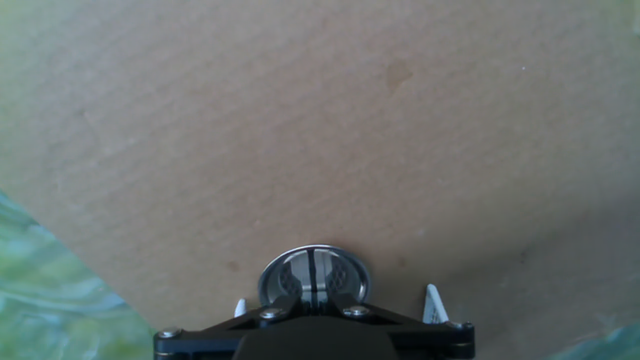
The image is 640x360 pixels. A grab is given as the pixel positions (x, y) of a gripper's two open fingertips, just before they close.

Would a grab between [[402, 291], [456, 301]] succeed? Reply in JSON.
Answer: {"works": true}

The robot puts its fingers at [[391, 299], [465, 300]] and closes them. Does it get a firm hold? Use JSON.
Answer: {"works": true}

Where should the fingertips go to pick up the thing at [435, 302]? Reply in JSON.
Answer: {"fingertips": [[407, 297], [450, 299]]}

